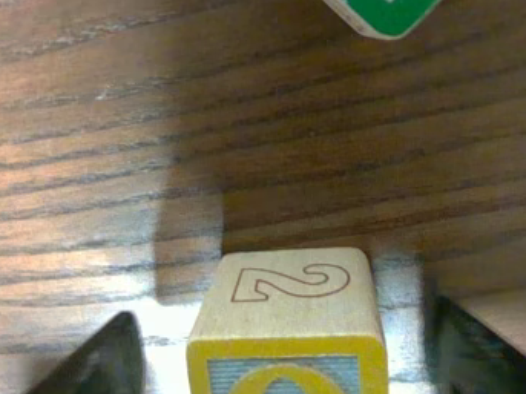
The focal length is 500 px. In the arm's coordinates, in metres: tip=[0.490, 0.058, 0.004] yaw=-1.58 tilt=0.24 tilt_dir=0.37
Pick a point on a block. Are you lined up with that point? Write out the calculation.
Block: pixel (286, 351)
Spot straight below the gripper: (271, 349)
Gap right in the image ≈ 0.004 m
Gap up in the image ≈ 0.012 m
Image right, in the arm's axes = (cos(yaw), sin(yaw)) = (cos(-1.58), sin(-1.58)) = (-0.009, -1.000)
Image up, in the arm's axes = (-sin(yaw), cos(yaw)) = (1.000, -0.009)
Move = gap right × image right + gap up × image up = 0.004 × (-0.009, -1.000) + 0.012 × (1.000, -0.009) = (0.012, -0.004) m
Goal = tip + move = (0.490, 0.058) + (0.012, -0.004) = (0.502, 0.054) m
Distance to move = √(0.012² + (-0.004)²) = 0.013 m
Lined up (within 0.02 m)? 0.013 < 0.02, so yes
